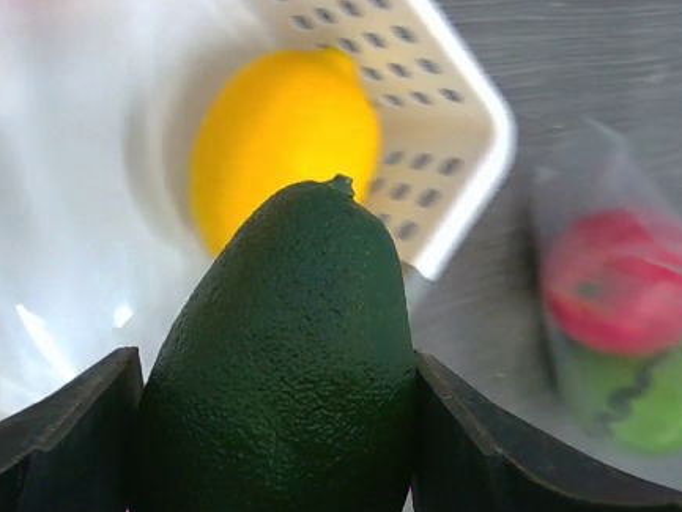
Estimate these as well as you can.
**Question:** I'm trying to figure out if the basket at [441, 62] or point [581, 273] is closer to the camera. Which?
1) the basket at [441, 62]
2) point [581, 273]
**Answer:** 1

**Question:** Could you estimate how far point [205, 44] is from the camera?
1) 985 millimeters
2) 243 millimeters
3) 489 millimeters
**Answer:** 2

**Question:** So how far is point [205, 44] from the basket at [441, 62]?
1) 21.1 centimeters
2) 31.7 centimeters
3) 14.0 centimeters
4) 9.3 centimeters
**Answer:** 4

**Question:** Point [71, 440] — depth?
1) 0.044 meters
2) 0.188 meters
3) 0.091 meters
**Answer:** 3

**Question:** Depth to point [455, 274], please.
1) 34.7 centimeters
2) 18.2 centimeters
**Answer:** 1

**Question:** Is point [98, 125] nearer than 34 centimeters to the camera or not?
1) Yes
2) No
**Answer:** 1

